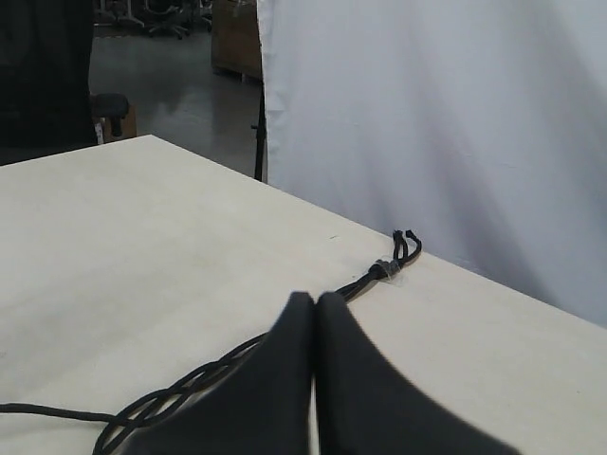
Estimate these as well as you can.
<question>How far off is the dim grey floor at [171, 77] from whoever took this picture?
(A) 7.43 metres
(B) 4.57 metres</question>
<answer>B</answer>
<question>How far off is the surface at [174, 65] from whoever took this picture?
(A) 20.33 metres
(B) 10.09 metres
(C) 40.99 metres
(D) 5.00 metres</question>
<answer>D</answer>
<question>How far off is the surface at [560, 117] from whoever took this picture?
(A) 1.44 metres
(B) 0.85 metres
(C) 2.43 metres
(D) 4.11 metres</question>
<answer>B</answer>
